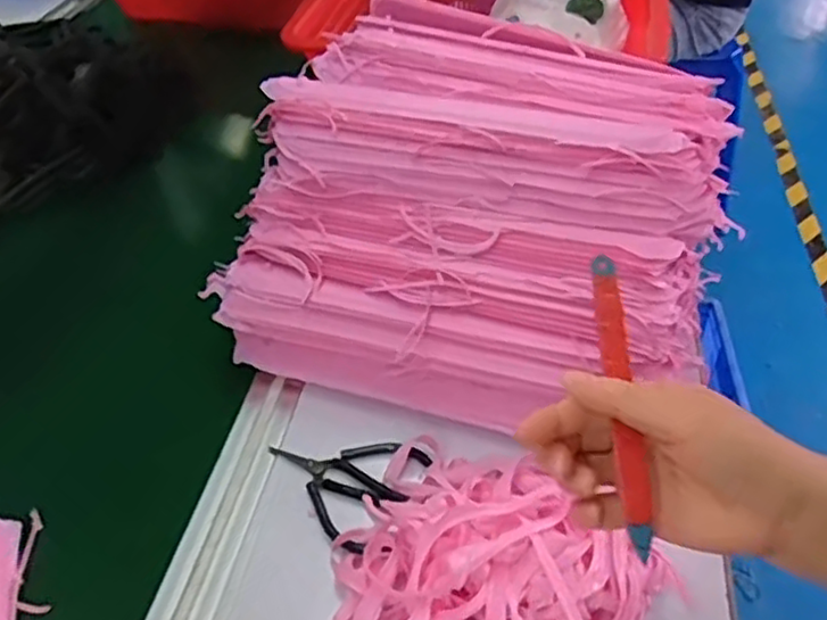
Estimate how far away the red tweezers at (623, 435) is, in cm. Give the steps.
Edges: (598, 256), (646, 557)
True size across the line of sight ~ 14.9 cm
Apparent size = sqrt((646 - 598)**2 + (557 - 256)**2) = 305 px
Focal length ~ 750 px
Depth = focal length * true size / apparent size = 750 * 14.9 / 305 = 36.6 cm
